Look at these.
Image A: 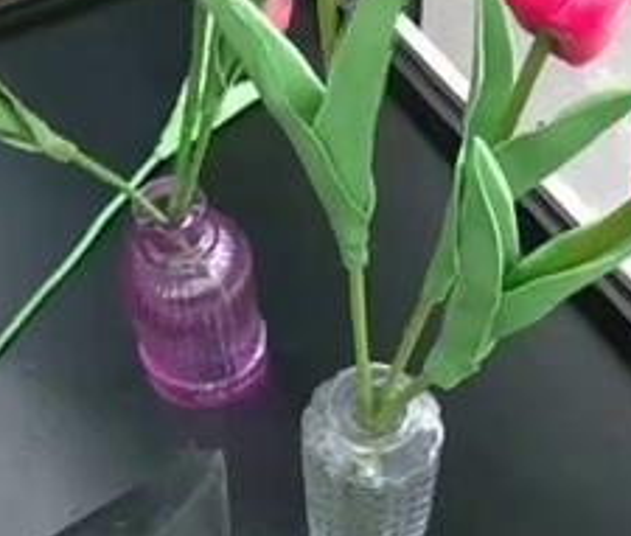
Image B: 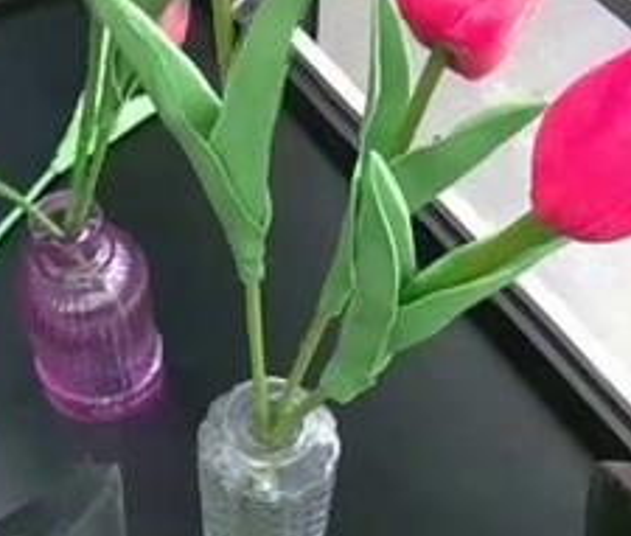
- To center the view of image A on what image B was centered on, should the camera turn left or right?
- Right.
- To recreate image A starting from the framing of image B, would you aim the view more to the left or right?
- Left.
